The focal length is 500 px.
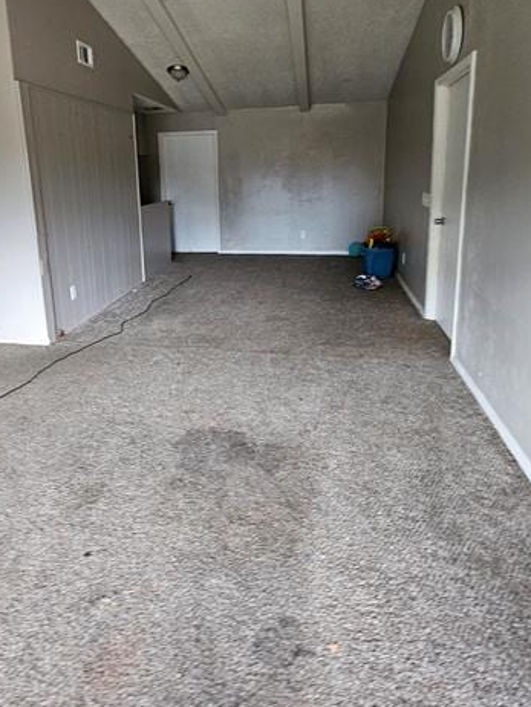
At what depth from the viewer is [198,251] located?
7449mm

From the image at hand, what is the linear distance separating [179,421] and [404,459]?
1.13 meters

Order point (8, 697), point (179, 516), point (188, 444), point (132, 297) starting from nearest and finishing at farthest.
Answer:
point (8, 697), point (179, 516), point (188, 444), point (132, 297)

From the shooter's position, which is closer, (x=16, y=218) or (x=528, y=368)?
(x=528, y=368)

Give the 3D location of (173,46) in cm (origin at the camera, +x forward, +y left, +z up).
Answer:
(462, 93, 314)

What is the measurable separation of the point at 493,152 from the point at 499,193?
251mm

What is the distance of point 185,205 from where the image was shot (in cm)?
725

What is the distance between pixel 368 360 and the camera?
351cm

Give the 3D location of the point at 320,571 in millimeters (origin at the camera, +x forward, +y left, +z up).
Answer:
(1837, -174, -707)

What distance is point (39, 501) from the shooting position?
6.98 ft

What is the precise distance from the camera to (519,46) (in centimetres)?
221

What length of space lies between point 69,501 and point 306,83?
208 inches

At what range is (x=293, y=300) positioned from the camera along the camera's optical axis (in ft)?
16.3

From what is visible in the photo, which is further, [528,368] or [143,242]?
[143,242]

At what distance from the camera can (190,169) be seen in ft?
23.1

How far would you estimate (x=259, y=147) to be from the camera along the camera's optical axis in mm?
6792

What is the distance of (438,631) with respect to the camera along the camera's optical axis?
1648mm

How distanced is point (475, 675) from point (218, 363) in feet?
7.44

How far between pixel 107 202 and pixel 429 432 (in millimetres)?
3500

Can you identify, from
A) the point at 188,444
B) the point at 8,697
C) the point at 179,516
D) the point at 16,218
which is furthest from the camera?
the point at 16,218

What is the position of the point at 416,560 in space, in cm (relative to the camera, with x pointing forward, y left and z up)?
(189, -51, -68)

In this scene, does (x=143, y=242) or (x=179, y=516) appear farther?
(x=143, y=242)

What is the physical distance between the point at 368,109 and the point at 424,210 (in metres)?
2.98
